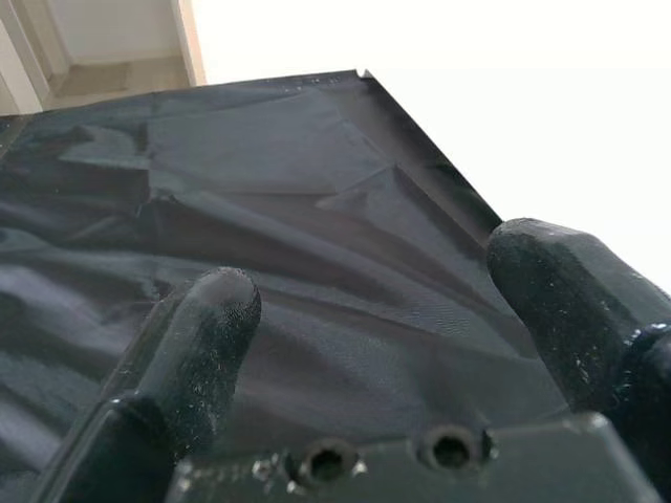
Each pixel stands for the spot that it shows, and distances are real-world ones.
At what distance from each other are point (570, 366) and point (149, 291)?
0.196 meters

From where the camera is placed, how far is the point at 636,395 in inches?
2.39

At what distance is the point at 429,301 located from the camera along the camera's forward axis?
0.742 ft

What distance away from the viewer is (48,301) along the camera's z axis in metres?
0.205

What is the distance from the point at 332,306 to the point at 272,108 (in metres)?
0.323

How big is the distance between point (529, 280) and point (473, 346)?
126mm

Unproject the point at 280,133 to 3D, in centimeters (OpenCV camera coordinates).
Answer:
(-5.7, -11.9, 41.3)

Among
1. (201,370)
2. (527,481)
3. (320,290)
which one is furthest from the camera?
(320,290)

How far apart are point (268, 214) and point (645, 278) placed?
24.1 cm

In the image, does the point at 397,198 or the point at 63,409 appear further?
the point at 397,198

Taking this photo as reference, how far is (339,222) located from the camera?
28.5cm

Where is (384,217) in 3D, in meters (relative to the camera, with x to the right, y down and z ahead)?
(0.032, -0.027, 0.296)

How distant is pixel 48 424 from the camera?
0.508ft

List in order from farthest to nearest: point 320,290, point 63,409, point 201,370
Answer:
point 320,290 > point 63,409 > point 201,370

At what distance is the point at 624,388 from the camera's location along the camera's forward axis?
6.2 cm

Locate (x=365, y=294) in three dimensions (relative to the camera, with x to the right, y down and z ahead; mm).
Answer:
(14, 21, 225)

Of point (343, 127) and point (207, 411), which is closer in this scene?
point (207, 411)

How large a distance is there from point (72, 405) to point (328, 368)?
10.0 cm

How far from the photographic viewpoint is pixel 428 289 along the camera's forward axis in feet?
0.766

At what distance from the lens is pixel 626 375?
6.1 cm

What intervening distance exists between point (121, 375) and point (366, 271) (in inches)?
7.33

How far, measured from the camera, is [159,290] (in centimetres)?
21.5
